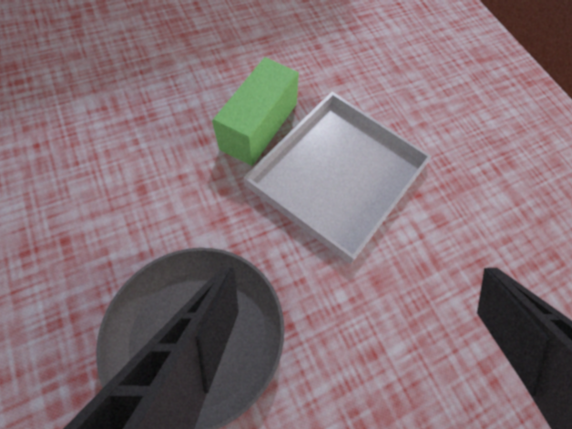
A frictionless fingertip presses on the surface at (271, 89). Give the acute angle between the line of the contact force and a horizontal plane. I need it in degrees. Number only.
90
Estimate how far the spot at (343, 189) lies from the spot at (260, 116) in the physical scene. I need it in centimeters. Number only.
10
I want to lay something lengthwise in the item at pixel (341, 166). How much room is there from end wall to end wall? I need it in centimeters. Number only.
13
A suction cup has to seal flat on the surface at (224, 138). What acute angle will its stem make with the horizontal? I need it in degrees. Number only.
0
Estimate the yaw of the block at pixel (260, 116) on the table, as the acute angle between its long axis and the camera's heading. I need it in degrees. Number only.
26
